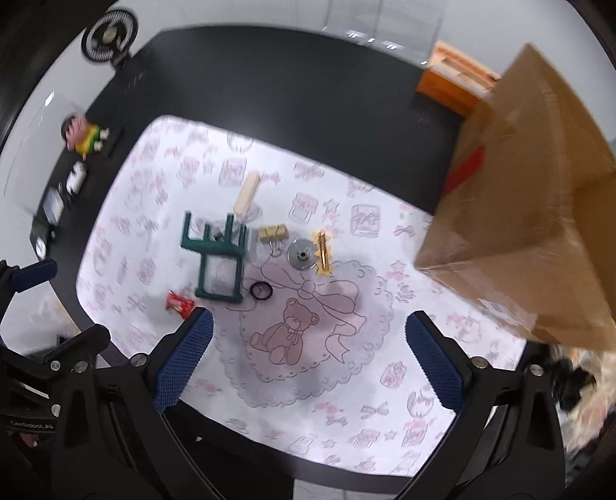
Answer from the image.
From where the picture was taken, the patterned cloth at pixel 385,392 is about 256mm away.
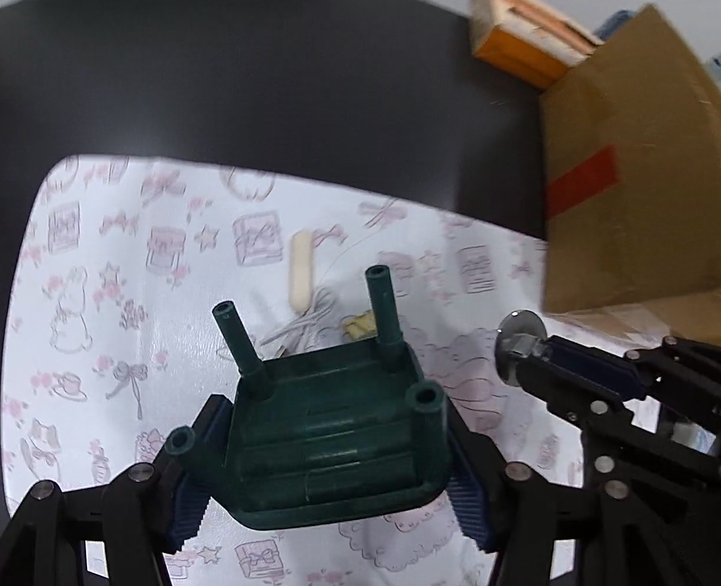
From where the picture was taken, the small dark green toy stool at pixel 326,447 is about 93mm away.
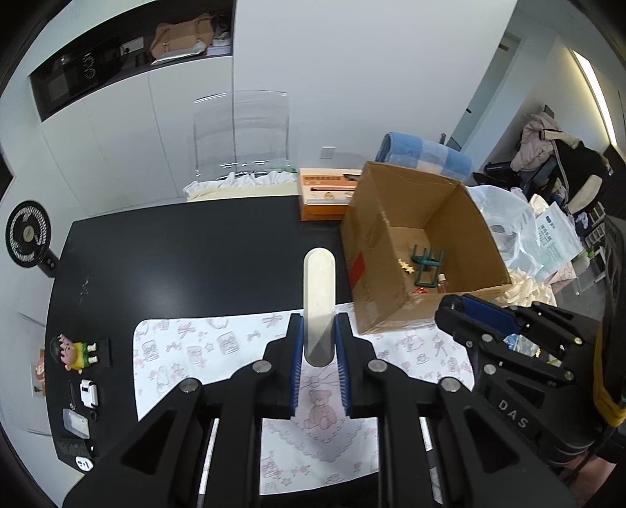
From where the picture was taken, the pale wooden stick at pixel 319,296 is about 120mm away.
